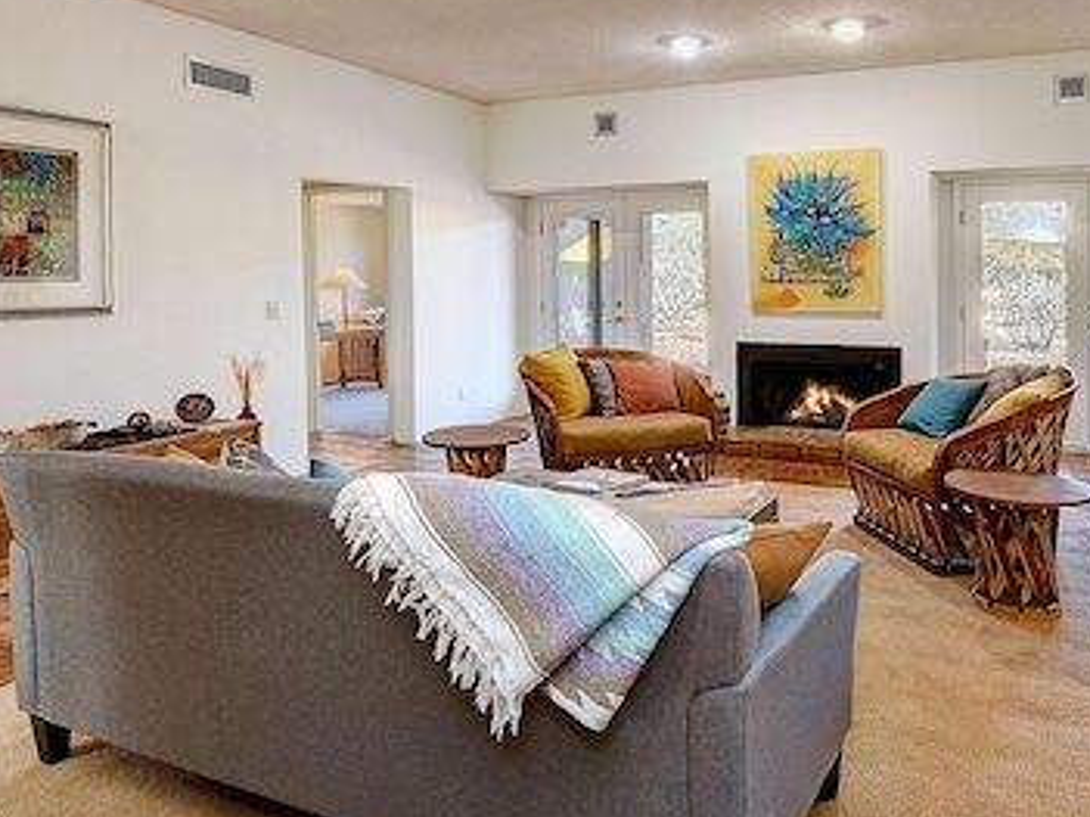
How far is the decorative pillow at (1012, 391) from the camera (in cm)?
458.8
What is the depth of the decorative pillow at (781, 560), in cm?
191.4
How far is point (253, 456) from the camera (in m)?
2.469
